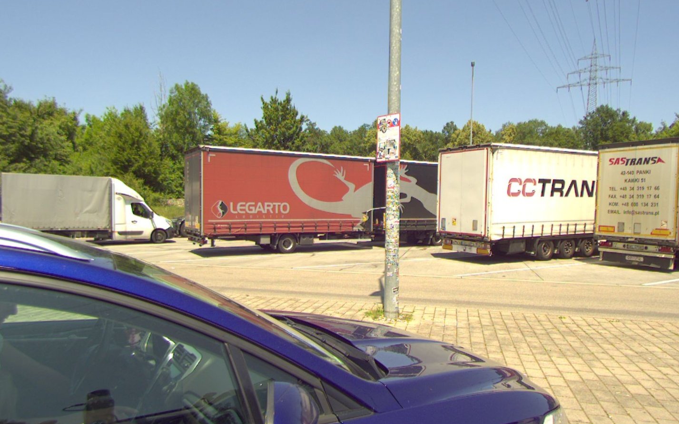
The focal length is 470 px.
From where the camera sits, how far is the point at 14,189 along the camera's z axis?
792 inches

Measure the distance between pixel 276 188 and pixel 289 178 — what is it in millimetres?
670

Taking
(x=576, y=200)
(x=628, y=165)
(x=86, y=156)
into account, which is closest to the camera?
(x=628, y=165)

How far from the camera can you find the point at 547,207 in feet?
57.8

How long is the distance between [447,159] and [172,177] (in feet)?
96.4

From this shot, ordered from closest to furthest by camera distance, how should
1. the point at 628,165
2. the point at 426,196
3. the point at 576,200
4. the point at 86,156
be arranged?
the point at 628,165, the point at 576,200, the point at 426,196, the point at 86,156

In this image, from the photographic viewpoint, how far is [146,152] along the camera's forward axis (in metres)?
37.3

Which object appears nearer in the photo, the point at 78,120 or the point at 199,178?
the point at 199,178

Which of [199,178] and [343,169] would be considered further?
[343,169]

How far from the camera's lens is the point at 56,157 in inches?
1518

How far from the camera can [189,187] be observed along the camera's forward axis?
1802 cm

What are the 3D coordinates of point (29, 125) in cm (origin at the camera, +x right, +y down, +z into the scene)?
(-2370, -632, 3552)

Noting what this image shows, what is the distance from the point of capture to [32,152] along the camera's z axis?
119ft

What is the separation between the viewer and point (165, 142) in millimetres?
45010

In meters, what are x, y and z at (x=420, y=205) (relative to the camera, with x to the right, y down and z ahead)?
(3.86, -0.32, 22.62)

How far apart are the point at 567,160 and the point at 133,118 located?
32091 millimetres

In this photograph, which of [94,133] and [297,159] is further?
[94,133]

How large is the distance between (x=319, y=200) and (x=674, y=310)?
13671 millimetres

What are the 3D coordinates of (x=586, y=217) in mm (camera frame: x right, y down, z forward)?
(9878, 229, 18973)

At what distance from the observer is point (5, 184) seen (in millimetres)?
19938

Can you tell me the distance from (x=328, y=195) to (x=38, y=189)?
12.9 m

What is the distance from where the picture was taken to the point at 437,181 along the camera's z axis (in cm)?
1781

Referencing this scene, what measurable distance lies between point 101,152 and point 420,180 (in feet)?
92.5
